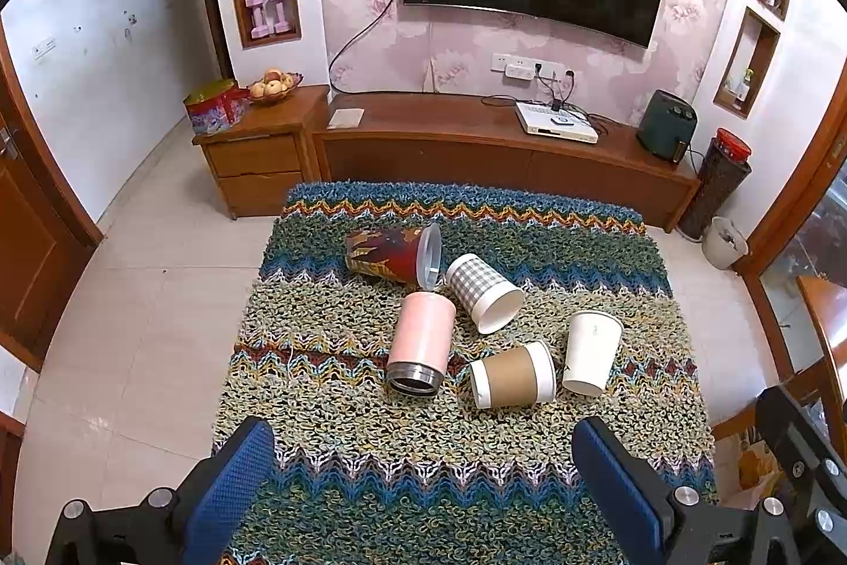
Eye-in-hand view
In a mirrored, selfie-style preview of this shot, which way from the white paper cup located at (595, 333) is the pink tumbler: right or left?
right
If paper is unrolled rightward across the image from beyond both, which of the pink tumbler or the white paper cup vanishes under it first?
the pink tumbler
